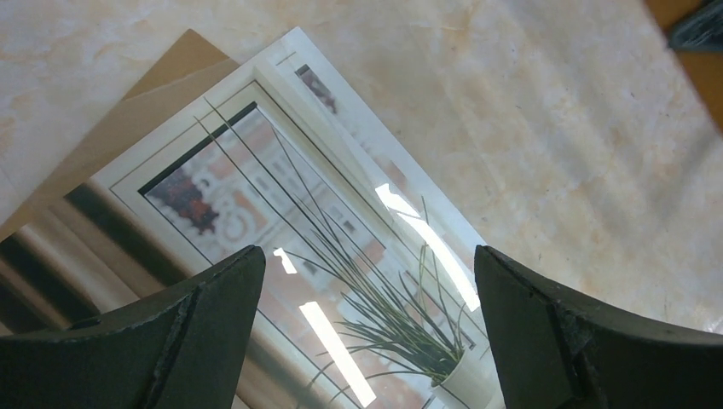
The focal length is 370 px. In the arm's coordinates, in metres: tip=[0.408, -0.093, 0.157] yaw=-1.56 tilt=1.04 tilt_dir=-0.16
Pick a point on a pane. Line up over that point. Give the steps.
Pane: pixel (229, 212)
Where the gripper would land: (319, 254)
Error right in the image: about -0.065 m
Error up in the image: about 0.030 m
Image right, in the arm's axes = (cos(yaw), sin(yaw)) = (cos(-1.56), sin(-1.56)) = (0.011, -1.000)
Image up, in the arm's axes = (-sin(yaw), cos(yaw)) = (1.000, 0.011)
Move = error right * image right + error up * image up = -0.065 * (0.011, -1.000) + 0.030 * (1.000, 0.011) = (0.029, 0.065) m
Goal = tip + move = (0.408, -0.093) + (0.029, 0.065) = (0.437, -0.028) m
Length of the move = sqrt(0.029^2 + 0.065^2) = 0.071 m
Lined up before moving (within 0.02 m)? 0.071 >= 0.02, so no
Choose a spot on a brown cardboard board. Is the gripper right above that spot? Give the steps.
Brown cardboard board: pixel (194, 66)
Where the gripper would land: (319, 254)
Error right in the image: about -0.094 m
Error up in the image: about 0.133 m
Image right, in the arm's axes = (cos(yaw), sin(yaw)) = (cos(-1.56), sin(-1.56)) = (0.011, -1.000)
Image up, in the arm's axes = (-sin(yaw), cos(yaw)) = (1.000, 0.011)
Move = error right * image right + error up * image up = -0.094 * (0.011, -1.000) + 0.133 * (1.000, 0.011) = (0.132, 0.095) m
Goal = tip + move = (0.408, -0.093) + (0.132, 0.095) = (0.540, 0.002) m
Length of the move = sqrt(0.132^2 + 0.095^2) = 0.163 m
Lined up (within 0.02 m)? 0.163 >= 0.02, so no
